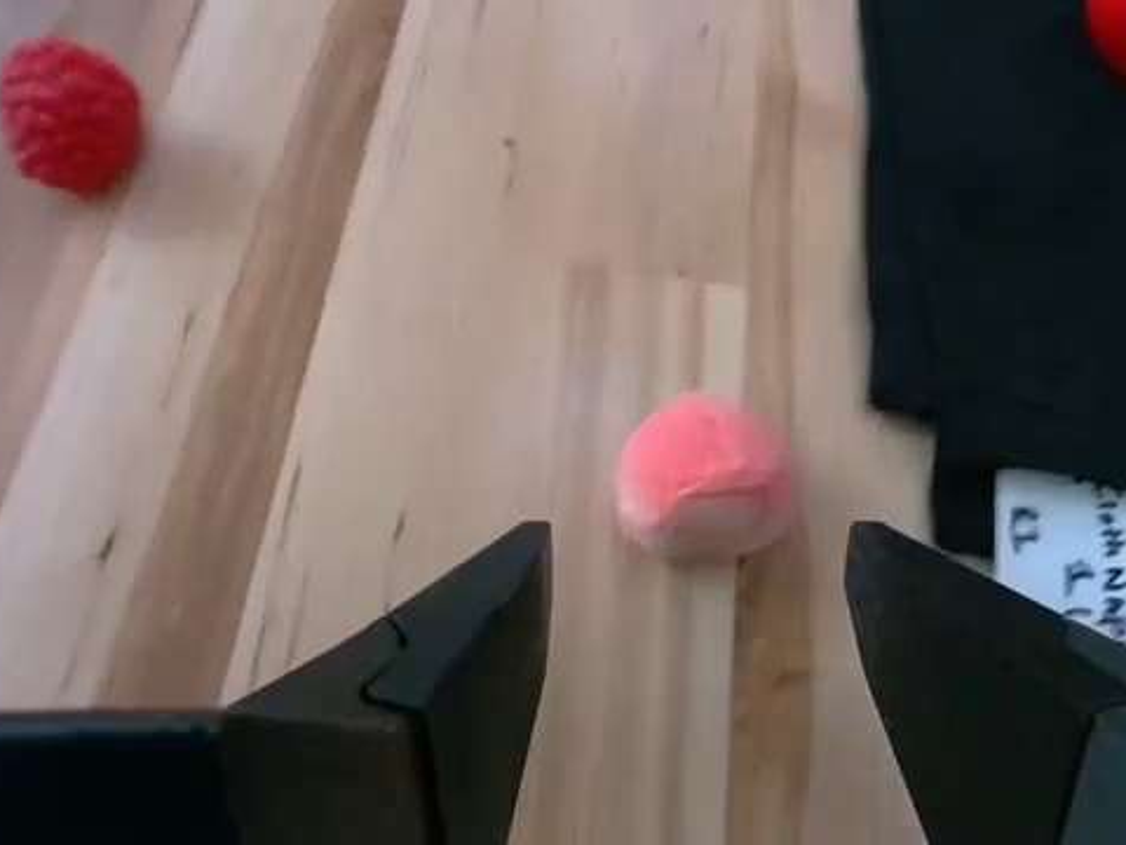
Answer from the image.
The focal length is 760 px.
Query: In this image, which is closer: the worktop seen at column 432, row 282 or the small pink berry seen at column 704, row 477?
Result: Pretty sure it's the small pink berry.
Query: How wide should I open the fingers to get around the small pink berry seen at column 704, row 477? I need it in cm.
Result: About 3.1 cm, judging by the image.
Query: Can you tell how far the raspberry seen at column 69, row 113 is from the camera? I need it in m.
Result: I'd estimate 0.142 m.
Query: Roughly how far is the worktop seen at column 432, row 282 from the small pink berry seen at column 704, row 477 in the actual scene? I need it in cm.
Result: Somewhere around 7.7 cm.
